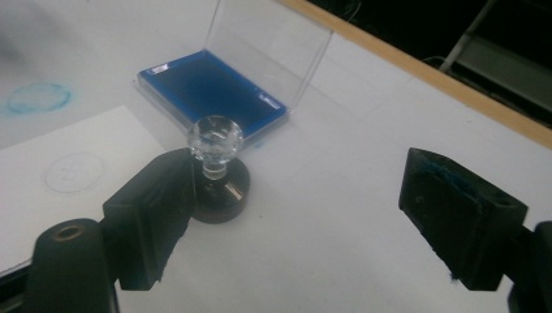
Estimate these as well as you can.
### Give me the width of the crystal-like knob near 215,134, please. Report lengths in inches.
Approximately 1.2 in

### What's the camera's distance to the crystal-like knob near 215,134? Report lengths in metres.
Approximately 0.173 m

